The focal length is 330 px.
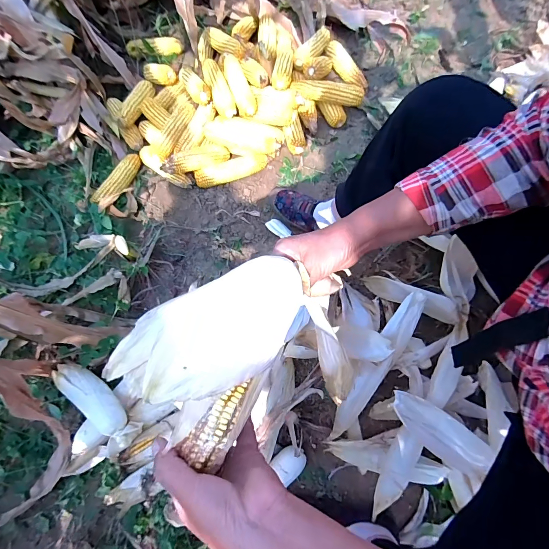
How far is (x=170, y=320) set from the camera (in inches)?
11.88

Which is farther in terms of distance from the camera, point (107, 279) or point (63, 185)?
point (63, 185)

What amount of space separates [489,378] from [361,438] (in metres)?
0.261

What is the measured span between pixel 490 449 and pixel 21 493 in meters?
0.890

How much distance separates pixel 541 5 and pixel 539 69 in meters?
0.370

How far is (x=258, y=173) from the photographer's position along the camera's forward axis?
902 millimetres

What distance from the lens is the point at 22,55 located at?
84.2cm

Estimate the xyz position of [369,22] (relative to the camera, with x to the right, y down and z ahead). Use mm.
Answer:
(277, -739, 963)

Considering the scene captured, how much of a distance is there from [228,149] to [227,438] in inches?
31.31

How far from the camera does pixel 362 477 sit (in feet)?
2.118

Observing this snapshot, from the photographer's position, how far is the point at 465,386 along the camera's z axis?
0.641 metres

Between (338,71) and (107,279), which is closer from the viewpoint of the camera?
(107,279)

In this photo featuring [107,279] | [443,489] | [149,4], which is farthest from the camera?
[149,4]

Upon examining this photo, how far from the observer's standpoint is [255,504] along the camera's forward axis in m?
0.244

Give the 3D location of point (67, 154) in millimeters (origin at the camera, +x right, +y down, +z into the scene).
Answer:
(-600, -348, 955)

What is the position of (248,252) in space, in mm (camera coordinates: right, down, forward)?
(-65, -54, 830)

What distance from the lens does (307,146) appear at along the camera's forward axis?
0.925 meters

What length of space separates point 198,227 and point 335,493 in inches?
26.72

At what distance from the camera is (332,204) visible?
735 mm

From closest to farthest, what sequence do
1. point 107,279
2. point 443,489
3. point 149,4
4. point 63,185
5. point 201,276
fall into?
point 443,489, point 107,279, point 201,276, point 63,185, point 149,4

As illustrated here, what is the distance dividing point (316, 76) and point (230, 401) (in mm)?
896

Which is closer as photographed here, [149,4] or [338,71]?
[338,71]

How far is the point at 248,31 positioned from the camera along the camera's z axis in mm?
1005
